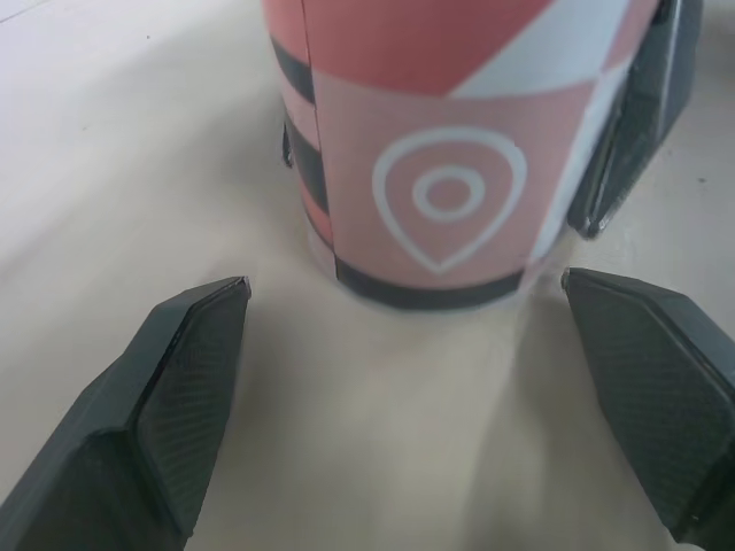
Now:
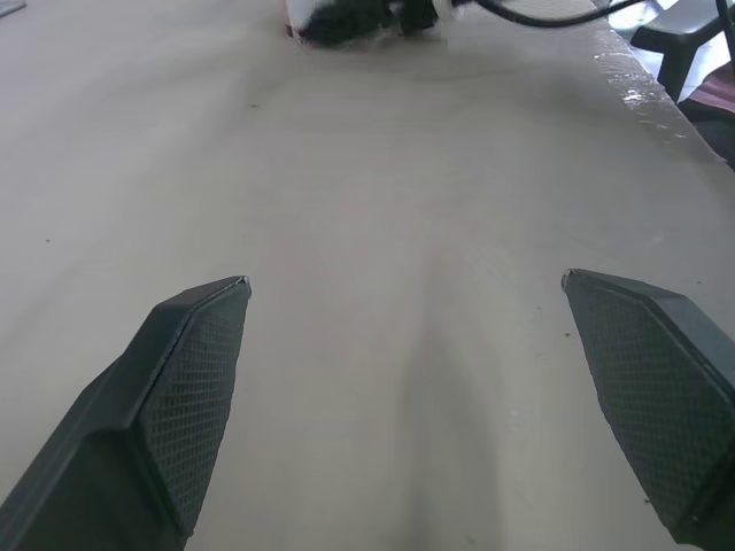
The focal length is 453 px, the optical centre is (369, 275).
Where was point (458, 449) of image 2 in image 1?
[559, 266]
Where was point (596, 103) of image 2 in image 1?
out of view
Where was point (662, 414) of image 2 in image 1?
on the gripper
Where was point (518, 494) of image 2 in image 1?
hidden
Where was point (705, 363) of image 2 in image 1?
on the gripper
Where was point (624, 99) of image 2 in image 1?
out of view
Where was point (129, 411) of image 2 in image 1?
on the gripper
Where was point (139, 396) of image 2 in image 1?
on the gripper
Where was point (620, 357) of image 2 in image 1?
on the gripper
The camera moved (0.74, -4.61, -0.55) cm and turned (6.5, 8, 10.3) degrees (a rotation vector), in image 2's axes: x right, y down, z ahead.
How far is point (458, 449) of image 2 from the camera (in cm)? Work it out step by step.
Same point in image 1: (559, 266)
Lens distortion: small
With the camera's turn undone = (559, 266) rotated by (-6.5, -8, -10.3) degrees = (489, 290)
Shift in y = 290 − 449 = -159 px
Pixels from centre = 290 − 275 = 15 px
Depth = (focal length × move down − pixels from centre × move ahead) / shift = (453 × (-4.61) − 15 × (-0.55)) / (-159) = (-2088.33 − (-8.25)) / (-159) = -2080.08 / (-159) = 13.1 cm
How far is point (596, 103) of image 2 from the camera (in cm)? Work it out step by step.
Same point in image 1: out of view, so can't triangulate
Estimated depth ≈ 28.0 cm
